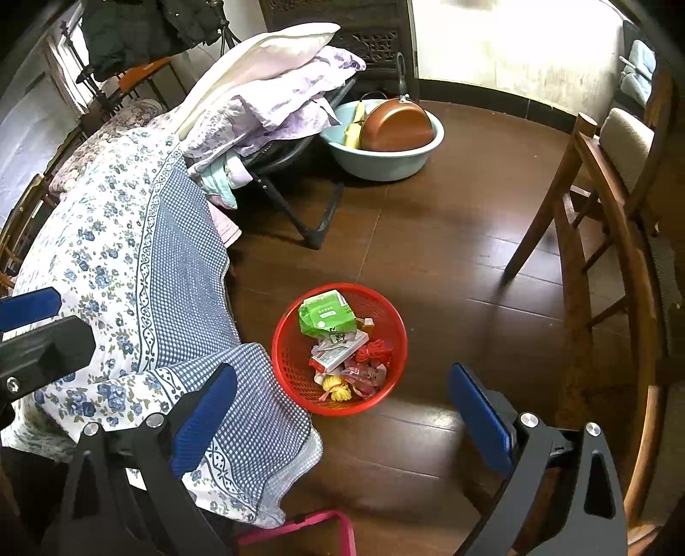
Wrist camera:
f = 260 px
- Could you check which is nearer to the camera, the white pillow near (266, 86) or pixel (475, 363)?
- the white pillow near (266, 86)
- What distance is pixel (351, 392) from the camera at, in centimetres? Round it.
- 46 cm
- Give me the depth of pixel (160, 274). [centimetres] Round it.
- 30 cm
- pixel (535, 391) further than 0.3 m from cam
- yes
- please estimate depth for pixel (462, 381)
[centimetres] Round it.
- 10 cm
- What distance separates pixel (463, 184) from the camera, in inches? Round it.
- 28 in
